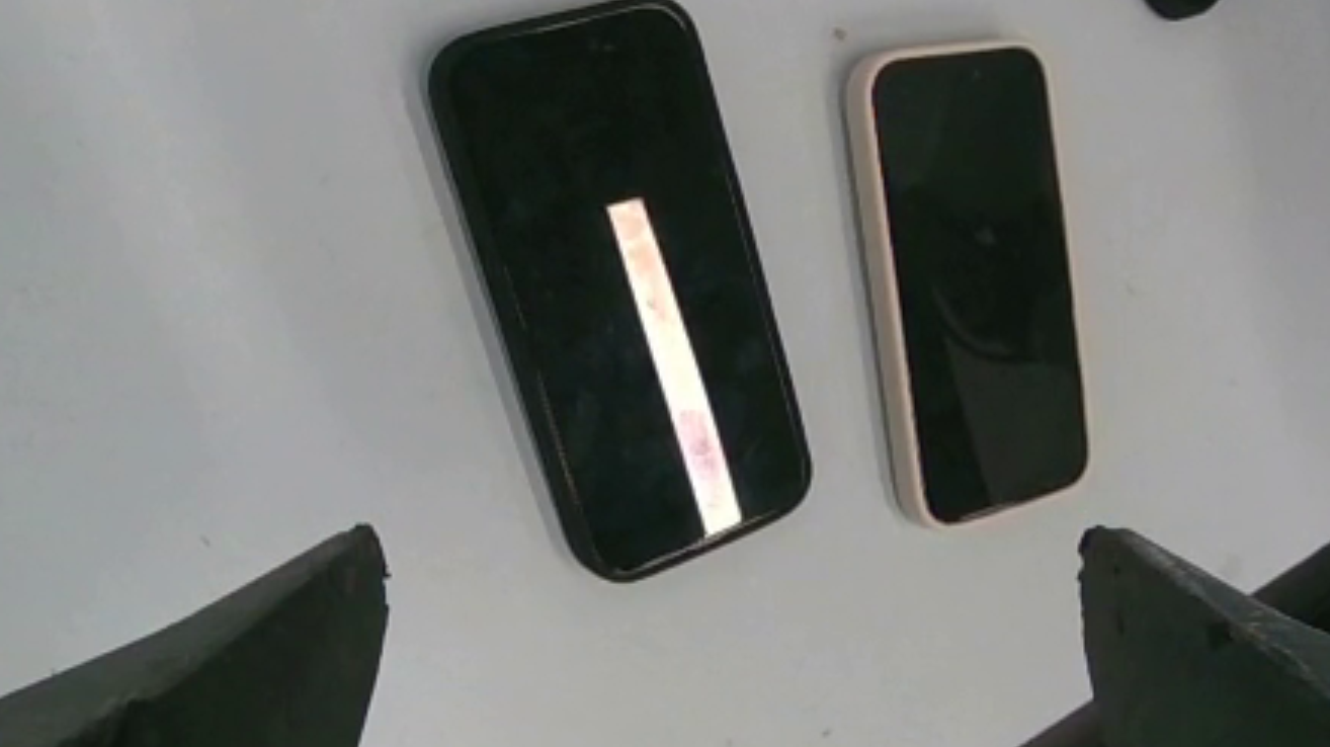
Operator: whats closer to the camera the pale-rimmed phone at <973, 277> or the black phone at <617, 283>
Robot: The black phone is in front.
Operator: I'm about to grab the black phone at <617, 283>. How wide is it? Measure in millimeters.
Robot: My estimate is 76 mm.
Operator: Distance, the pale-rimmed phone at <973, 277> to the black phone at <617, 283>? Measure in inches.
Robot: My estimate is 4.7 in.
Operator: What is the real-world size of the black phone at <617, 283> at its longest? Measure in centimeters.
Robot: About 15.0 cm.
